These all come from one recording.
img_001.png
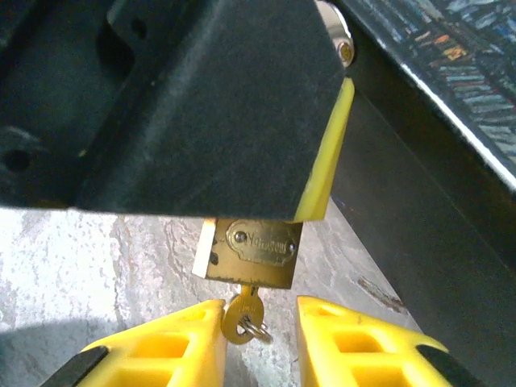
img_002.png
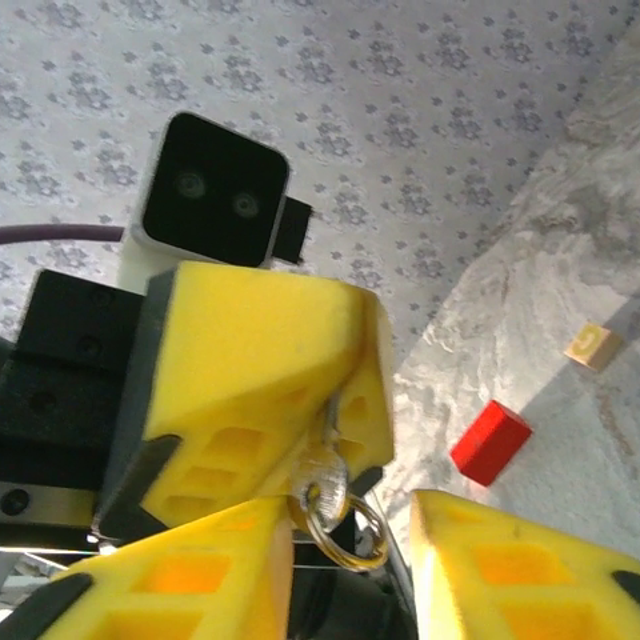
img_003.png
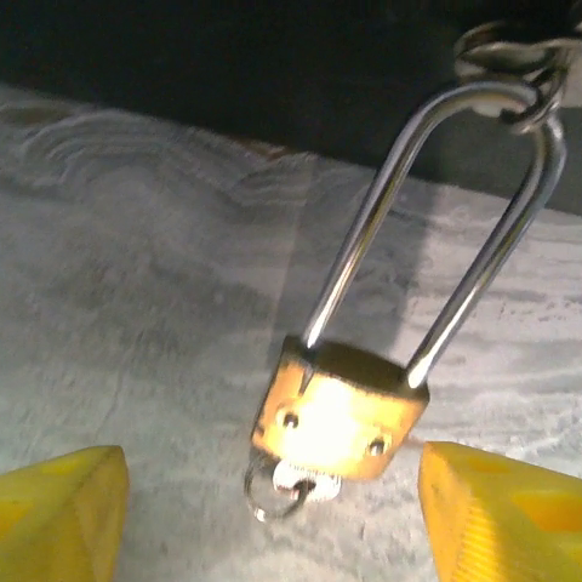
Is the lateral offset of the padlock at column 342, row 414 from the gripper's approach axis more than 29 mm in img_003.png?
nope
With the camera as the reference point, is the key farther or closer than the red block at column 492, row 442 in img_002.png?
closer
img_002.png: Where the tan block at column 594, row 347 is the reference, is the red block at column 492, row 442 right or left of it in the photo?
left
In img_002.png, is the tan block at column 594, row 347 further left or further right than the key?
right
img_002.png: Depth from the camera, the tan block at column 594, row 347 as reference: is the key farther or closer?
closer
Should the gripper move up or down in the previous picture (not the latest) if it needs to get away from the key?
down
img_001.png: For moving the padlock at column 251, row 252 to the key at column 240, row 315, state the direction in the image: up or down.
down
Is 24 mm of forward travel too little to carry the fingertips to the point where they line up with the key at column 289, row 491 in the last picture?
nope
